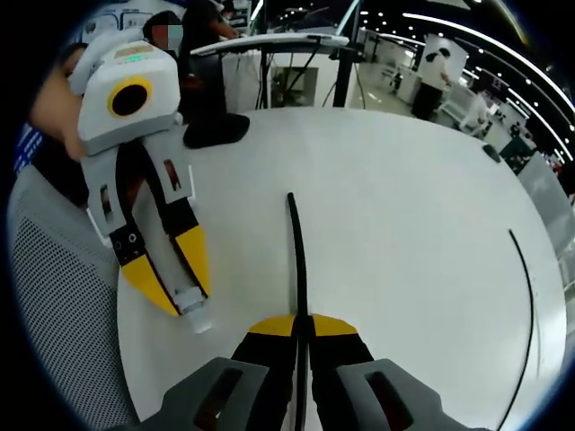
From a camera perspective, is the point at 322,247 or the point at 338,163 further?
the point at 338,163

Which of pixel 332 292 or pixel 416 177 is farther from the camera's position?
pixel 416 177

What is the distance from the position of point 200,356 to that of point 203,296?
47 mm

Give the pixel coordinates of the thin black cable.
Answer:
(296, 243)

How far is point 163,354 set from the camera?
3.64 inches

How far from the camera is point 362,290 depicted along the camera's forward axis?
0.135 meters

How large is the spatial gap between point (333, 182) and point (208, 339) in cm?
18.7

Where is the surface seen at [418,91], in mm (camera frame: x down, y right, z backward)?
(-2385, 2196, -2259)

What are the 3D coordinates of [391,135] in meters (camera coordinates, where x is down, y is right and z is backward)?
(-0.157, 0.169, -0.282)

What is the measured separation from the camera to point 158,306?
113 millimetres

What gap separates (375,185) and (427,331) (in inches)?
6.42

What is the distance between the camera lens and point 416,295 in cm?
13.2

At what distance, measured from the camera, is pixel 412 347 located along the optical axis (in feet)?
0.348

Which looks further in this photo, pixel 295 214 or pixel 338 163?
pixel 338 163

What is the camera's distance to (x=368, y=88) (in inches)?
112.89

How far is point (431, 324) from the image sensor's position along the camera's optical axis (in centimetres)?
11.6

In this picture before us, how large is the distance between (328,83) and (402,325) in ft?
5.914

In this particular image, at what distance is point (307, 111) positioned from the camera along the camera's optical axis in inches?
11.81
